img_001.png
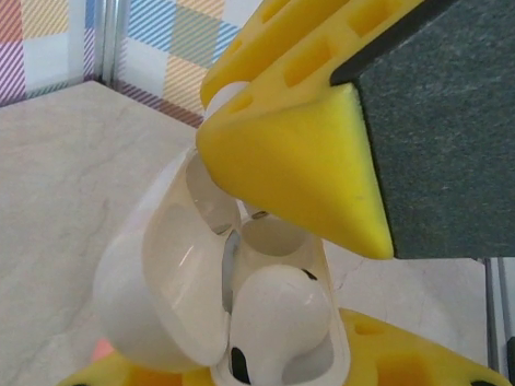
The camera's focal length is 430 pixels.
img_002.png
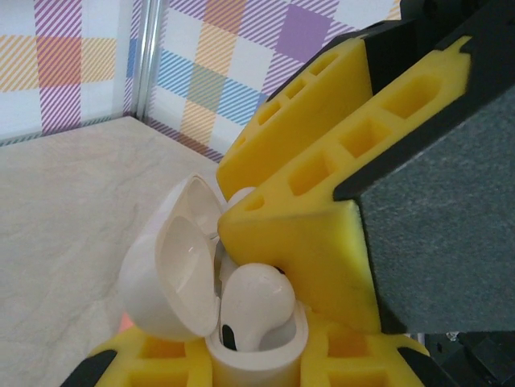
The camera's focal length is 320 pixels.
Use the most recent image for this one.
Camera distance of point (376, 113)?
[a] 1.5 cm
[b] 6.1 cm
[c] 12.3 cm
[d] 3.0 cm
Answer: b
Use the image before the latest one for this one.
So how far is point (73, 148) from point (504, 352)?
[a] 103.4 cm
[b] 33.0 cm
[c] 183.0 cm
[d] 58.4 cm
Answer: d
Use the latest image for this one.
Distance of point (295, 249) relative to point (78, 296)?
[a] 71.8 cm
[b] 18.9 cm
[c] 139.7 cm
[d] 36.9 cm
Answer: d
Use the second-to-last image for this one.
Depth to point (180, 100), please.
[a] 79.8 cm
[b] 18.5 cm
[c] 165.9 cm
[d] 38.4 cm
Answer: a
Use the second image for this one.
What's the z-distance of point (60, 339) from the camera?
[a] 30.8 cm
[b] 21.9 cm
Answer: a
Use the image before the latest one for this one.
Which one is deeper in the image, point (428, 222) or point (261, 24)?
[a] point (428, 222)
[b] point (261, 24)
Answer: b
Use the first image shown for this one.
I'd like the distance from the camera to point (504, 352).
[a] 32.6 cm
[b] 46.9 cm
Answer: b
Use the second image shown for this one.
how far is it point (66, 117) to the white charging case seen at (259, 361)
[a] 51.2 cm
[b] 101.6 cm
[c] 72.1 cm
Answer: c
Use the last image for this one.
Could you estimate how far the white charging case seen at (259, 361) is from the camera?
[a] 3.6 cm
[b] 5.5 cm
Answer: b
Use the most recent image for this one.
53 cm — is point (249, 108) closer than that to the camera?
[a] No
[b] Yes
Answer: a
